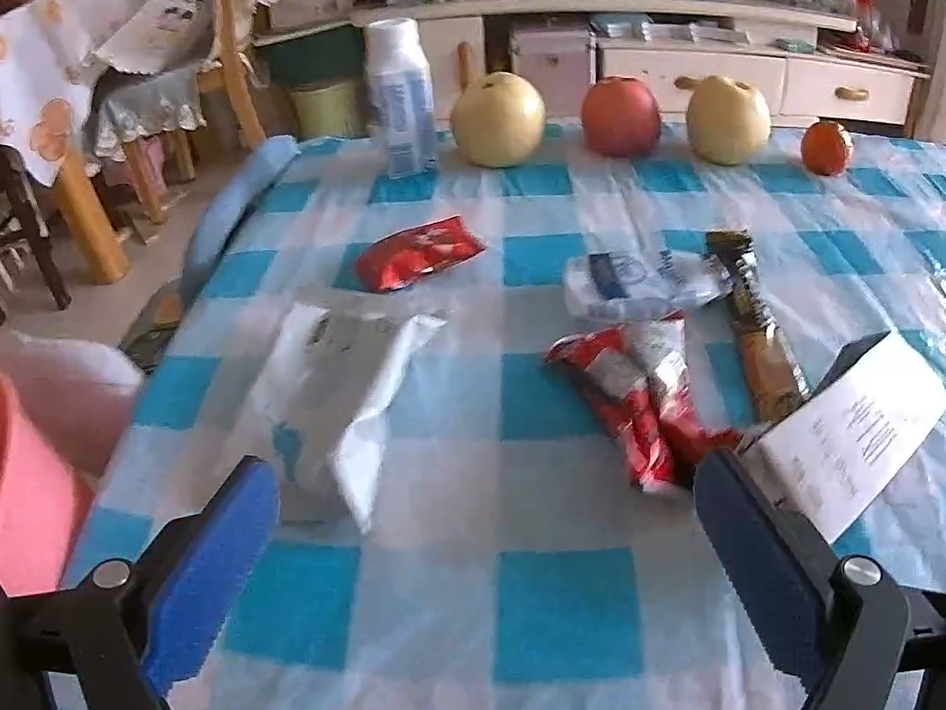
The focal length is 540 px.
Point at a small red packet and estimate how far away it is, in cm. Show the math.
Pixel: (415, 254)
Edges: (357, 278), (470, 230)
Span in the image = √((470 − 357)² + (278 − 230)²) = 123 px
Actual span ≈ 8.1 cm
Depth = focal length × actual span ÷ span in the image = 540 × 8.1 ÷ 123 = 35.6 cm
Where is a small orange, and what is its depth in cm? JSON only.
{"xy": [827, 148], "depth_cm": 40.5}
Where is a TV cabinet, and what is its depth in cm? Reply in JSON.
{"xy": [669, 50], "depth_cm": 127.2}
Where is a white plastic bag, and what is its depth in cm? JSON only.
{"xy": [339, 404], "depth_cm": 23.5}
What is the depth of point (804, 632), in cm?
6.0
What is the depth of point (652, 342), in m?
0.250
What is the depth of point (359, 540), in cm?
21.0
